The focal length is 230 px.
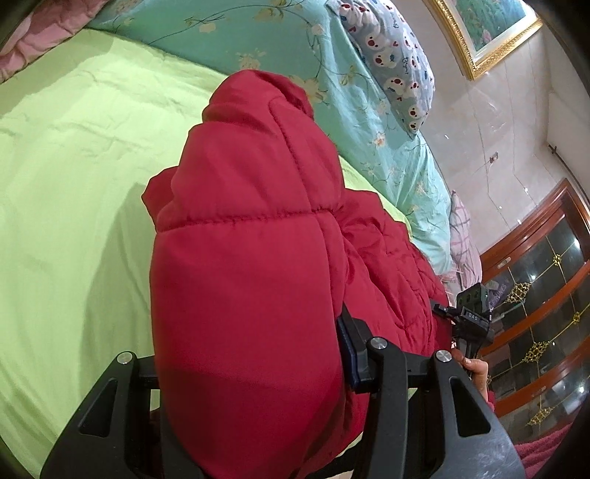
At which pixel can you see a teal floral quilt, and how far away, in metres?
(332, 62), 0.408 metres

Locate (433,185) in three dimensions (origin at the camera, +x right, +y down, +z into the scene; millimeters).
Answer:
(687, -262, 858)

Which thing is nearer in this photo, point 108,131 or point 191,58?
point 108,131

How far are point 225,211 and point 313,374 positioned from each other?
70 mm

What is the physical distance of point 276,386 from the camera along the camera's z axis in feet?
0.218

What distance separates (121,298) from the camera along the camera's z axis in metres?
0.157

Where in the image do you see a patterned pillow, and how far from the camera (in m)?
(390, 59), 0.421 m

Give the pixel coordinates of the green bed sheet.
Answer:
[62,177]

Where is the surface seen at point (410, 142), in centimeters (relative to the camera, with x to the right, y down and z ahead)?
(48.6, -38.1, 71.7)

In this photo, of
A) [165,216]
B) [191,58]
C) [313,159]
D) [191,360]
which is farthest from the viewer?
[191,58]

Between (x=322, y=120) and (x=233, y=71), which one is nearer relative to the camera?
(x=233, y=71)

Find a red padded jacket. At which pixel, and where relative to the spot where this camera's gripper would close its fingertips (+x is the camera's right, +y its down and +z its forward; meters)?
(250,235), offset (-0.012, -0.037, -0.044)

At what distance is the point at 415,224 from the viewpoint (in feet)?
3.068

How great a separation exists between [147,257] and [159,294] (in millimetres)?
153

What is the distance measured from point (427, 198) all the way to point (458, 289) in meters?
0.778

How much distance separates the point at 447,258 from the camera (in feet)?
3.395

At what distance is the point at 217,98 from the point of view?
10.1 cm

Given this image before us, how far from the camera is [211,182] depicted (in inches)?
3.27

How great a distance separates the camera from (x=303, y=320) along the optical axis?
0.271 ft

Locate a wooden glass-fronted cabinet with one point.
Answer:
[542, 294]

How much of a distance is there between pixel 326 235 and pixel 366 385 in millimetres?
67

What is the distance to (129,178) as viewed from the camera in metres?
0.211
